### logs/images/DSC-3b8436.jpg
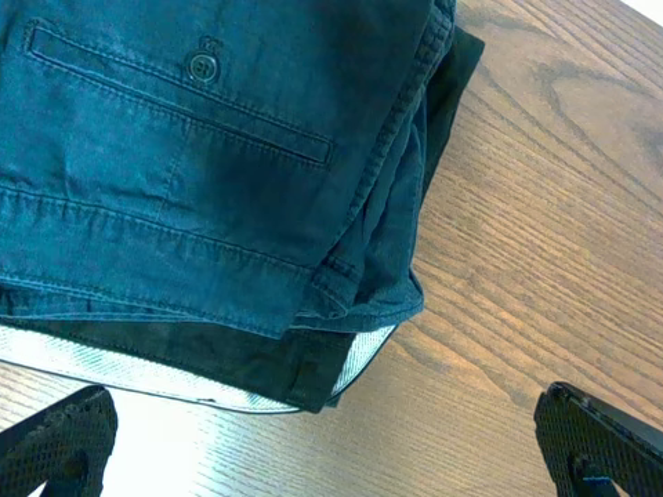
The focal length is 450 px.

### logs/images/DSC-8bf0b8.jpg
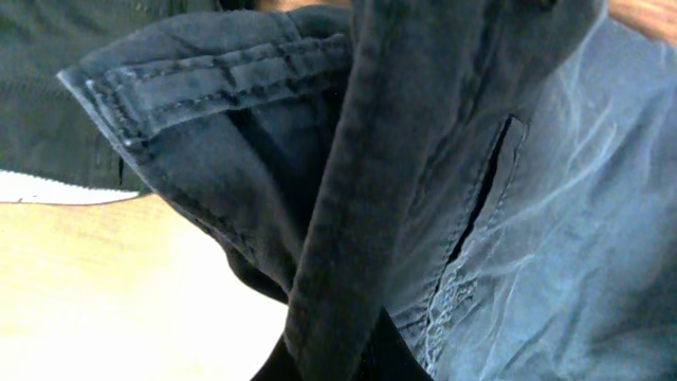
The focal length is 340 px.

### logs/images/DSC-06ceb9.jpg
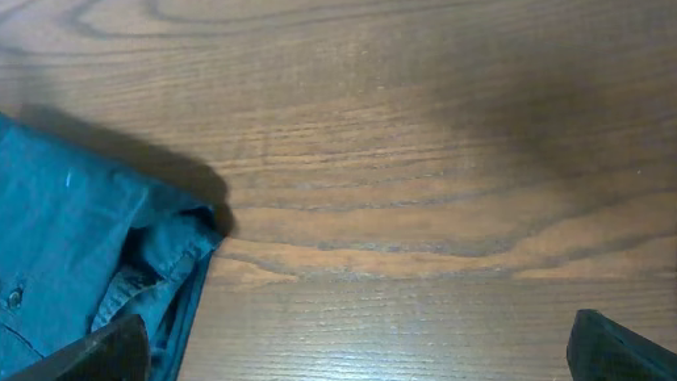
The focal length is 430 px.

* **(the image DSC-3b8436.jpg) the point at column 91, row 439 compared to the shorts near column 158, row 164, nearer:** point at column 91, row 439
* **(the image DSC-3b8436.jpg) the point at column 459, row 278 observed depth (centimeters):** 34.2
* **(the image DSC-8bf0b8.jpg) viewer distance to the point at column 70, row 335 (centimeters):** 23.7
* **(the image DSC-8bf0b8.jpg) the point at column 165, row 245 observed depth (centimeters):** 22.8
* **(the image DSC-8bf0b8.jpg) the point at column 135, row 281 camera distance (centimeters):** 23.2
